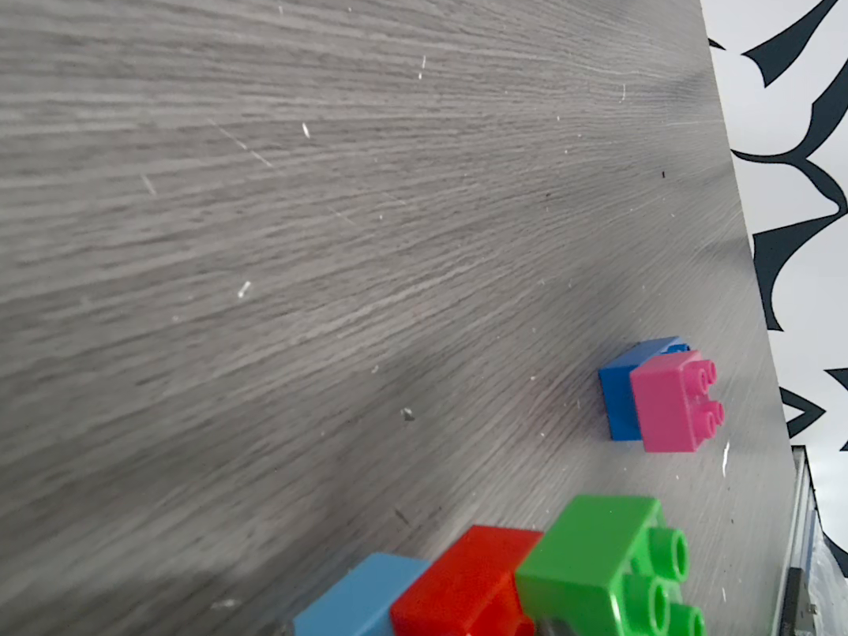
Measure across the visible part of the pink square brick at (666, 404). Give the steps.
Actual span: about 2.8 cm
Edges: (637, 410), (709, 397)
Apparent span = sqrt((709 - 637)^2 + (410 - 397)^2) = 73 px
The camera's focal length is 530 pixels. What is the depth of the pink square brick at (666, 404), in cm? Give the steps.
Depth = focal length * actual span / apparent span = 530 * 2.8 / 73 = 20.3 cm
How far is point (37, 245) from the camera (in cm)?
8.0
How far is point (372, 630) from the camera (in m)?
0.088
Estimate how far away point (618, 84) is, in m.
0.292
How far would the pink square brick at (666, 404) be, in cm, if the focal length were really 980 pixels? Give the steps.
Depth = focal length * actual span / apparent span = 980 * 2.8 / 73 = 37.6 cm
